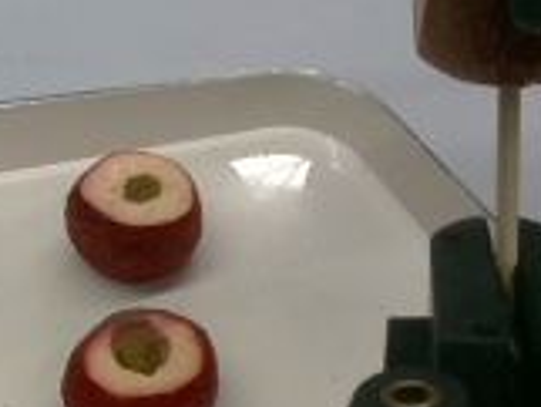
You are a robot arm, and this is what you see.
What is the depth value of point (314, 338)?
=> approx. 7.1 in
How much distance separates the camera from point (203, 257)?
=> approx. 7.7 in
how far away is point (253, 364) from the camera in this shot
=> approx. 6.8 in
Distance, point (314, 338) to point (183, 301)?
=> approx. 1.3 in
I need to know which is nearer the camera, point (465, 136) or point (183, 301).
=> point (183, 301)
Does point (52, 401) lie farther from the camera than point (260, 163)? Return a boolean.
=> false
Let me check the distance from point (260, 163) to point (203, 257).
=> approx. 1.8 in
